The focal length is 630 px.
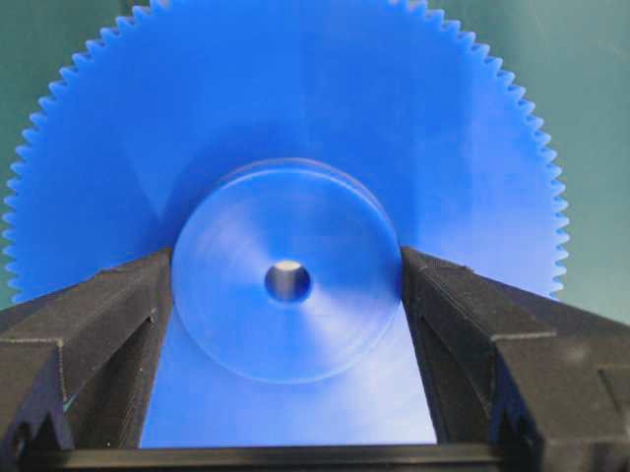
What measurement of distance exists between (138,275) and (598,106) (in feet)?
0.716

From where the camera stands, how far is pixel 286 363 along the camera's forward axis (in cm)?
17.2

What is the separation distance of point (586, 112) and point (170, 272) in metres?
0.200

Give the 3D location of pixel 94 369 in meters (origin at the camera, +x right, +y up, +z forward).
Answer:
(-0.038, -0.025, 0.112)

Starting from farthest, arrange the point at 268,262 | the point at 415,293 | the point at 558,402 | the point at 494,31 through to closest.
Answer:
the point at 494,31 > the point at 268,262 > the point at 415,293 > the point at 558,402

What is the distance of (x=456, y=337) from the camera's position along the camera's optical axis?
117 mm

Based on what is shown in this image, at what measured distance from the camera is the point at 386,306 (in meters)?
0.167

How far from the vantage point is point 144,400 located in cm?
14.1

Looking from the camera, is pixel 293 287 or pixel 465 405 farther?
pixel 293 287

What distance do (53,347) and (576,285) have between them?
0.818ft

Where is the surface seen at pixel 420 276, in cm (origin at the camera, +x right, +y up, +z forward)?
(2.6, -1.0, 13.8)

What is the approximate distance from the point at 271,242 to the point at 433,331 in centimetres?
4.9

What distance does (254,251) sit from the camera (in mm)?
163

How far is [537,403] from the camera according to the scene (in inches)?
3.43

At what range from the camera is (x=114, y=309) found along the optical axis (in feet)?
0.397

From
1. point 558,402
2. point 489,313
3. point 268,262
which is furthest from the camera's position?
point 268,262

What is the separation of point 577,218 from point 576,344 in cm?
20.2

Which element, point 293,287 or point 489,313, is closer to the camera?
point 489,313

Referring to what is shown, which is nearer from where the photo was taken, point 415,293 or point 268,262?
point 415,293

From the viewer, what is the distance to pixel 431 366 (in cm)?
13.6

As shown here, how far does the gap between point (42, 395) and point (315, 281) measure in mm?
84

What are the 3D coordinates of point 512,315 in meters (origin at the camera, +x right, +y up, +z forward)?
(0.036, -0.014, 0.107)

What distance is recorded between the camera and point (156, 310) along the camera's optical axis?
0.146 m
